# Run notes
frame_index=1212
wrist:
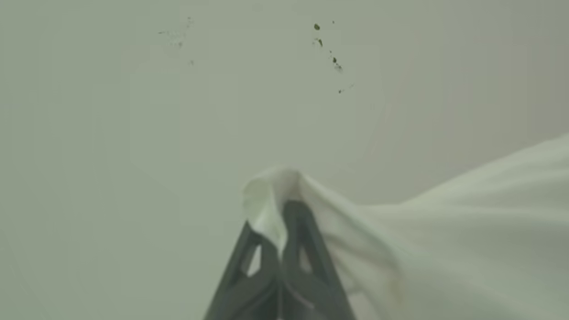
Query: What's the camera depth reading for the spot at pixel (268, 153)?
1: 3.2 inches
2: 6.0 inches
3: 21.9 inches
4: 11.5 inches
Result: 4: 11.5 inches
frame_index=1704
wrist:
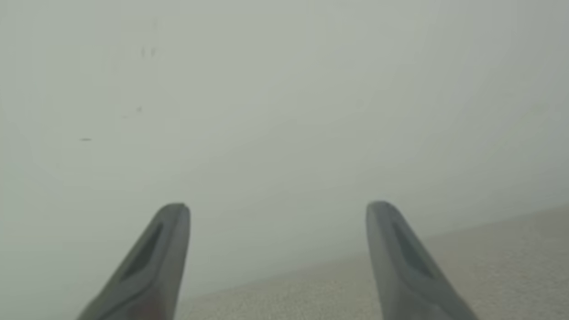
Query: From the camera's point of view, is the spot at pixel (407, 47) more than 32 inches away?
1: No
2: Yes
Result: 1: No
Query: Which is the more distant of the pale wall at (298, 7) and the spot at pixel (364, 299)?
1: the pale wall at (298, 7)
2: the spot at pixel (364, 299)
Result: 1: the pale wall at (298, 7)
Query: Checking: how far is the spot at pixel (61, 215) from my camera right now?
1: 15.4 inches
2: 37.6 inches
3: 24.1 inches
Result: 3: 24.1 inches
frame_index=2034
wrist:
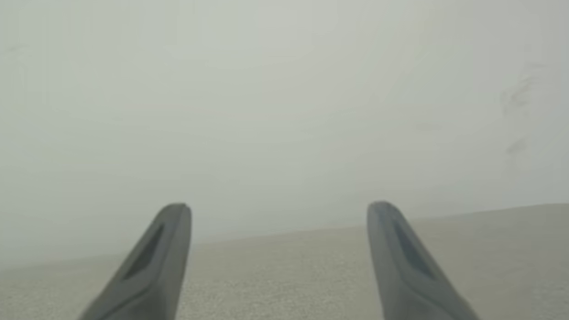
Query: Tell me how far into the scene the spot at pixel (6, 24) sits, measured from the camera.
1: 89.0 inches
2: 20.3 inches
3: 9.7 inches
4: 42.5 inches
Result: 2: 20.3 inches
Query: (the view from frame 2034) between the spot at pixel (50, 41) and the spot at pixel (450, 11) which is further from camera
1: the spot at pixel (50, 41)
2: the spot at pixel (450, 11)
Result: 2: the spot at pixel (450, 11)
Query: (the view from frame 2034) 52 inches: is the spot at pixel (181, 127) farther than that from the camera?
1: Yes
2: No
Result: 2: No
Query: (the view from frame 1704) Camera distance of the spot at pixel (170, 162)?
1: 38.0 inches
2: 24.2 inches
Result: 2: 24.2 inches
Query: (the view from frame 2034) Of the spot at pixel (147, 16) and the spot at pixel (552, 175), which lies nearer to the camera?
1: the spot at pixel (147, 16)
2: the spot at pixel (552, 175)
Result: 1: the spot at pixel (147, 16)
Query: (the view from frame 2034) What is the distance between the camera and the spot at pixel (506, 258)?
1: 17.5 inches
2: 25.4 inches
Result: 1: 17.5 inches
